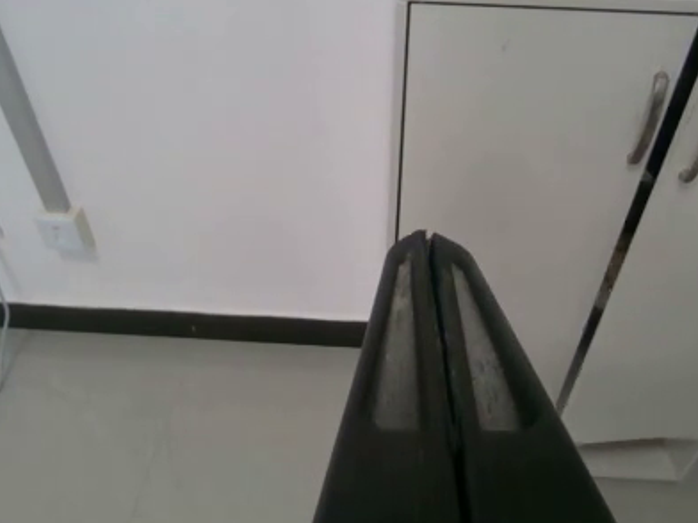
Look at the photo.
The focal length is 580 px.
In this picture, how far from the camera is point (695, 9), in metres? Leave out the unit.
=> 0.420
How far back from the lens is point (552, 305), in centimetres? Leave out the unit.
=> 62.8
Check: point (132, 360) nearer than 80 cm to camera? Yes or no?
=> no
